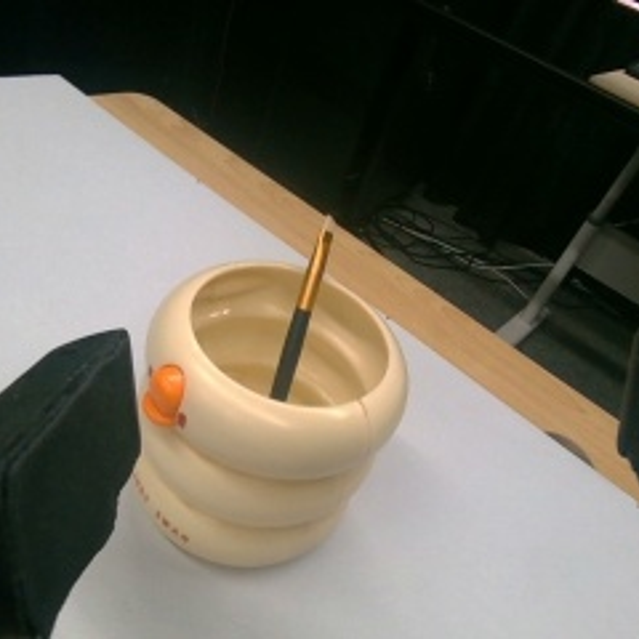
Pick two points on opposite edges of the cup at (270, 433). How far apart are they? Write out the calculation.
Actual size ≈ 12.8 cm
Edges: (257, 566), (287, 264)
Apparent size = sqrt((287 - 257)^2 + (566 - 264)^2) = 303 px
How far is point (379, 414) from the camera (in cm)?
20.8
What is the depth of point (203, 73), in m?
1.453
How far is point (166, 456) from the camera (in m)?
0.214
